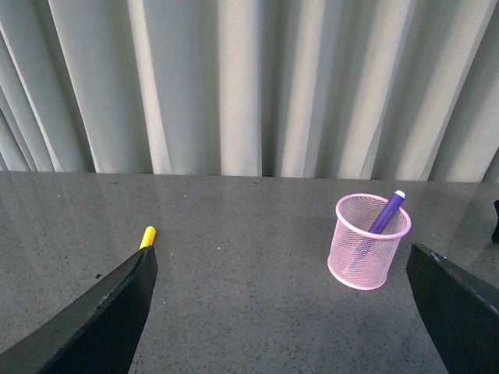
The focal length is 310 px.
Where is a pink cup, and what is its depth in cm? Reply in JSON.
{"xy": [361, 255], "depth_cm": 37.7}
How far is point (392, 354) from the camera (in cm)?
32.9
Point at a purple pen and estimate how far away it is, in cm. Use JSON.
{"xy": [398, 198], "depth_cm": 38.5}
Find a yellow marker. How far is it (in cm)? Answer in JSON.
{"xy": [148, 239], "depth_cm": 46.4}
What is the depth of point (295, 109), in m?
0.595
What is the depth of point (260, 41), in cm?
52.1
